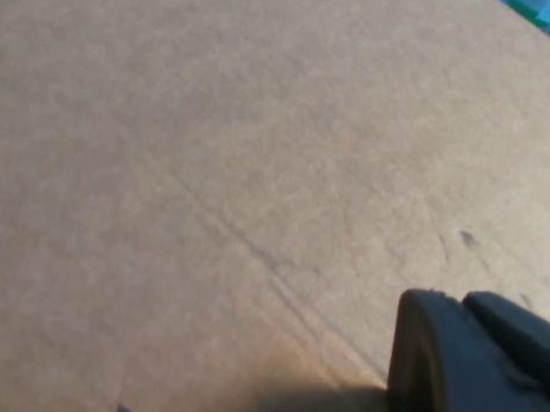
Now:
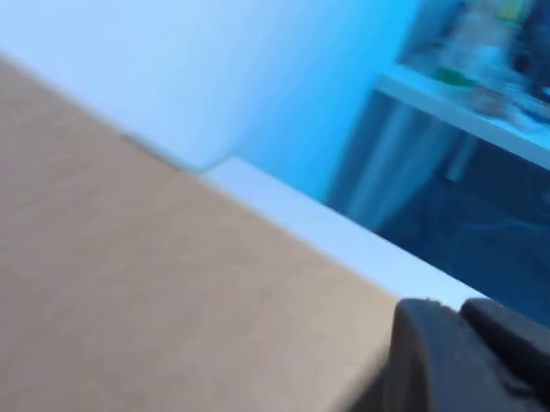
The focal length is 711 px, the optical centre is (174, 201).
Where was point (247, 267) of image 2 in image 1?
[521, 72]
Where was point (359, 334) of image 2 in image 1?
out of view
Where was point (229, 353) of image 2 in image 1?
[529, 170]
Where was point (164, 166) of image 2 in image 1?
out of view
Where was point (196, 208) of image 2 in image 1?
out of view
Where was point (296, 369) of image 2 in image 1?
out of view
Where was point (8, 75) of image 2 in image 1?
out of view
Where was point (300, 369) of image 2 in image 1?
out of view
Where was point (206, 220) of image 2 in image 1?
[455, 2]
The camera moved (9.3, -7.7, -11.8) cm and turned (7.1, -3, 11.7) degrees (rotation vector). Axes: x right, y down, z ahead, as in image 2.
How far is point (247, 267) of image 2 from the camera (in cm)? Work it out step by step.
Same point in image 1: (521, 72)
Lens distortion: small
Without the rotation = (521, 72) rotated by (-7.1, 3, -11.7) degrees = (535, 87)
Shift in x = 535 - 247 = 288 px
Pixels from centre = 535 - 174 = 361 px
Depth = (focal length * move right - pixels from centre * move ahead) / shift = (711 * 9.3 - 361 * (-11.8)) / 288 = (6612.3 - (-4259.8)) / 288 = 10872.1 / 288 = 37.8 cm
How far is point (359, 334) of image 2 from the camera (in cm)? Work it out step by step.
Same point in image 1: out of view, so can't triangulate
Estimated depth ≈ 36.0 cm
